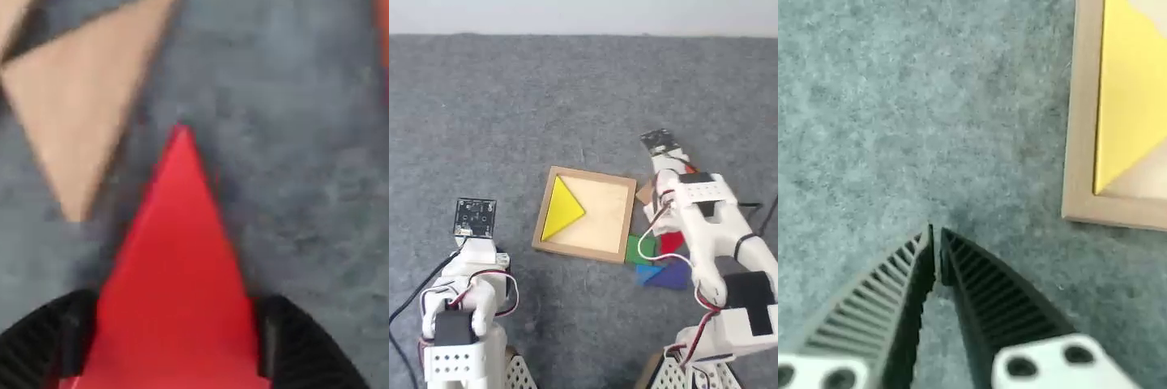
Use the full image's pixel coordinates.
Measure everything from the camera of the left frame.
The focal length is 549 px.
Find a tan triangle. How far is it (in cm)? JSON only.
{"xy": [79, 99], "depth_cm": 9.8}
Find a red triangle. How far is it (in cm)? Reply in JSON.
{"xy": [176, 234], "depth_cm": 10.6}
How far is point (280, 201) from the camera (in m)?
0.113
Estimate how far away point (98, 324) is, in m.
0.111
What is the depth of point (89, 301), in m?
0.112
